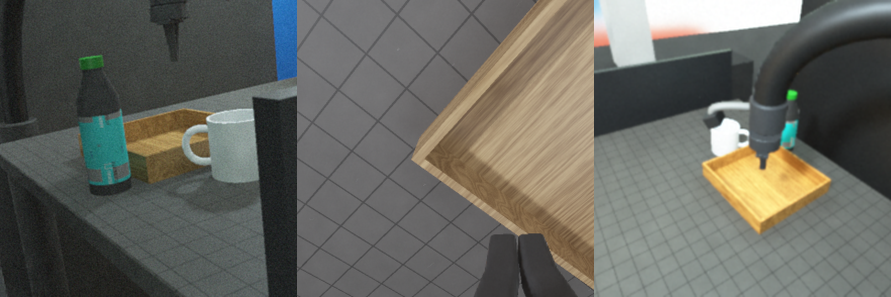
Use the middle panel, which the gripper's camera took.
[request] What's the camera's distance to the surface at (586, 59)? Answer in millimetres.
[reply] 210 mm
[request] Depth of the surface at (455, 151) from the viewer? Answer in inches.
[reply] 9.7 in
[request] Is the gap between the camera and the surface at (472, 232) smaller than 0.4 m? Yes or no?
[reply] yes
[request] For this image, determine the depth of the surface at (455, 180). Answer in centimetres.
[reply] 21.8 cm
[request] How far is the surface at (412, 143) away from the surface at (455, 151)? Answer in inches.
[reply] 1.3 in
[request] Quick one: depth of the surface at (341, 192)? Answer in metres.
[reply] 0.275 m
